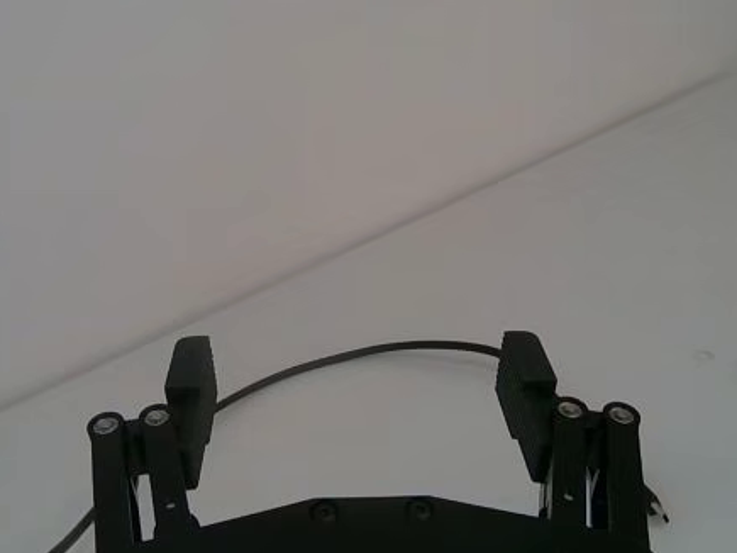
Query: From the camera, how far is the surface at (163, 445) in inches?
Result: 5.4 inches
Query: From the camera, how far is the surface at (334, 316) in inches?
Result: 17.7 inches
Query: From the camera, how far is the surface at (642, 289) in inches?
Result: 16.0 inches
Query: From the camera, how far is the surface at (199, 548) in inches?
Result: 4.1 inches
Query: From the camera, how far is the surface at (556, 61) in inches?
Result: 24.0 inches
